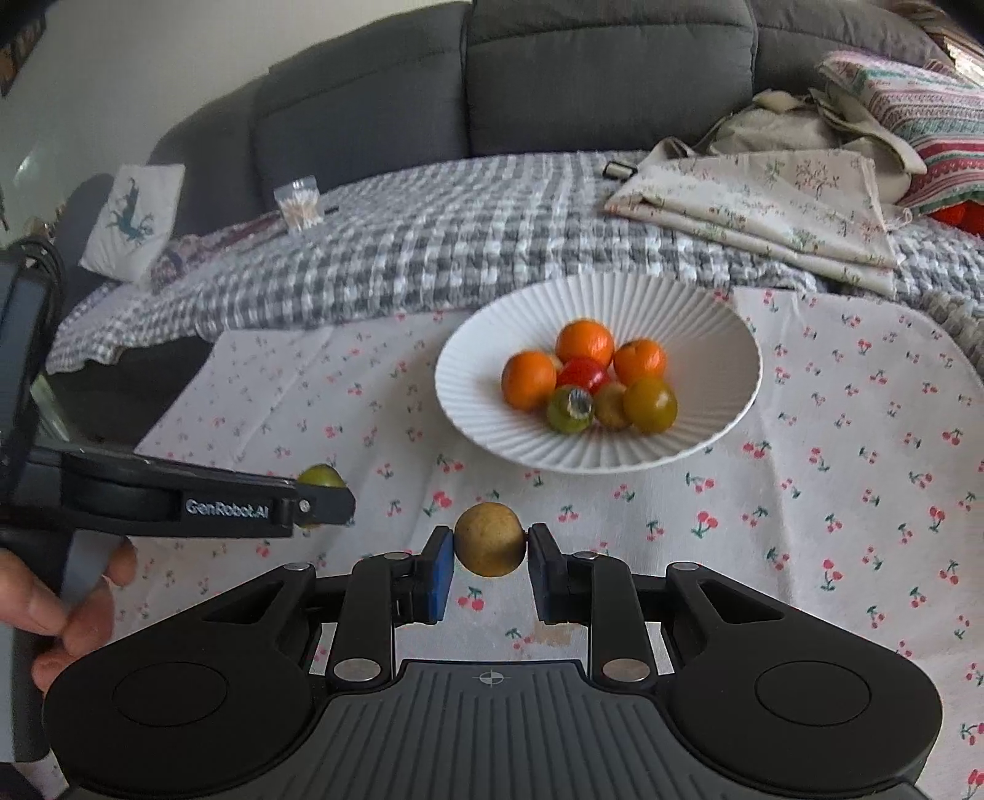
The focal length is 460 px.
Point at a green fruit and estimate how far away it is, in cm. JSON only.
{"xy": [572, 407], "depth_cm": 25.1}
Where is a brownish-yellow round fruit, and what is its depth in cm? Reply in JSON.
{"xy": [490, 537], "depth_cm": 13.1}
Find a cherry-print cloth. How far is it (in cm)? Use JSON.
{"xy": [842, 498], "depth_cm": 20.5}
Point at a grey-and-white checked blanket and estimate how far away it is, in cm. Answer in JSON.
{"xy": [456, 234], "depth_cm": 44.7}
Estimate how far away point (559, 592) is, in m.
0.094
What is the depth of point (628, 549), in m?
0.223
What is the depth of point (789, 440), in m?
0.246
